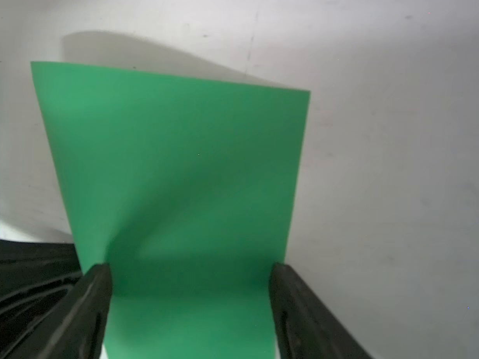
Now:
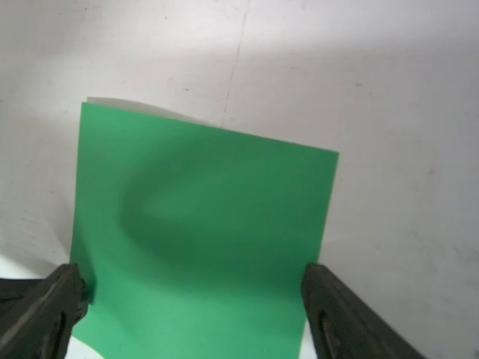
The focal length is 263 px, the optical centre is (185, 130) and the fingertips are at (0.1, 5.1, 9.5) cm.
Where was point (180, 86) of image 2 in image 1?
[197, 32]
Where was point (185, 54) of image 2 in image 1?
out of view
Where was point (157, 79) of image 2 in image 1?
[171, 26]
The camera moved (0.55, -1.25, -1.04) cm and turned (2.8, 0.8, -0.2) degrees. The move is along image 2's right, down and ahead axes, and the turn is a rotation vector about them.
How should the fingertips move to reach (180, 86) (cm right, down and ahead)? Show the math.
In image 1: (197, 32)
Lens distortion: small, but non-square pixels can throw off triangulation
Depth by eye ≈ 11.3 cm
Right of the camera = (x - centre x) * depth / focal length = (180 - 185) * 11.3 / 263 = -0.2 cm
Down from the camera = (y - centre y) * depth / focal length = (86 - 130) * 11.3 / 263 = -1.9 cm
Offset = (right, down, depth) - fingertips = (-0.2, -1.9, 11.3) - (0.1, 5.1, 9.5) = (-0.3, -7.0, 1.8) cm
Between the fingers? no
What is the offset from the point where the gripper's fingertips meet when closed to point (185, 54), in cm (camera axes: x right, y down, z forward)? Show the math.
In image 1: out of view, so can't triangulate
Depth by eye ≈ 11.2 cm
Right of the camera ≈ 0.0 cm
Down from the camera ≈ -3.0 cm
Offset = (right, down, depth) - fingertips = (0.0, -3.0, 11.2) - (0.1, 5.1, 9.5) = (-0.1, -8.1, 1.7) cm
Between the fingers? no
